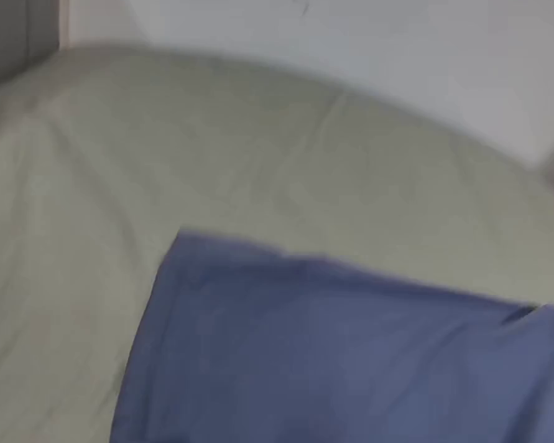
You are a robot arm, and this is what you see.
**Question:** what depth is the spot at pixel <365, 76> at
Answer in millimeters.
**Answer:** 853 millimeters

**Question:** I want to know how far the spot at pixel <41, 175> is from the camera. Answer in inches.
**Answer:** 12.5 inches

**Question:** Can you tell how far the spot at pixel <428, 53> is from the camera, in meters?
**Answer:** 0.792 meters

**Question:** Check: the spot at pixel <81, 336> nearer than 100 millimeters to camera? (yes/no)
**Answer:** no

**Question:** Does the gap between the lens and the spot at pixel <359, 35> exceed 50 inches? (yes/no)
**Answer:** no

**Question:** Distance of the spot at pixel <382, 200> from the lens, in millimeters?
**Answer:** 456 millimeters

